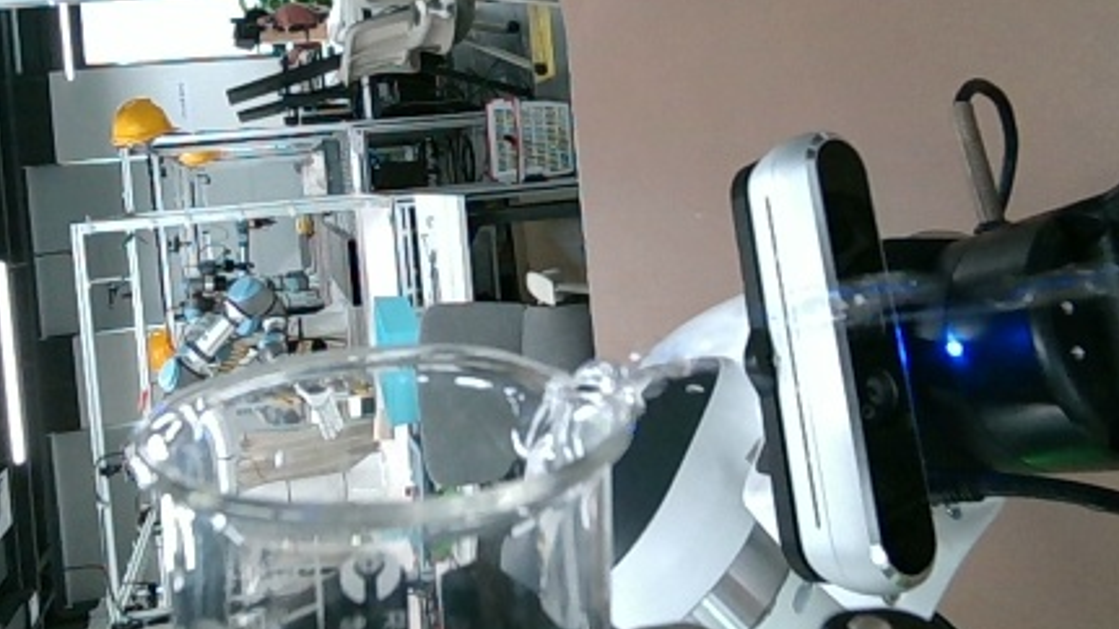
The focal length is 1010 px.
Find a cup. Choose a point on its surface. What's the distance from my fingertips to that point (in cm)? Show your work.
Where the fingertips would meet: pixel (435, 560), depth ≈ 16.4 cm
Cup: pixel (388, 515), depth ≈ 9.7 cm
Forward = object depth − fingertip depth = 9.7 − 16.4 = -6.7 cm
Right of the fingertips ≈ 0.0 cm
Down from the fingertips ≈ -2.9 cm
Straight-line distance = √(forward² + right² + down²) = √((-6.7)² + 0.0² + (-2.9)²) = 7.3 cm
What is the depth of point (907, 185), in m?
0.713
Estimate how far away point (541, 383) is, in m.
0.133
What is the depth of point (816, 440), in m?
0.244
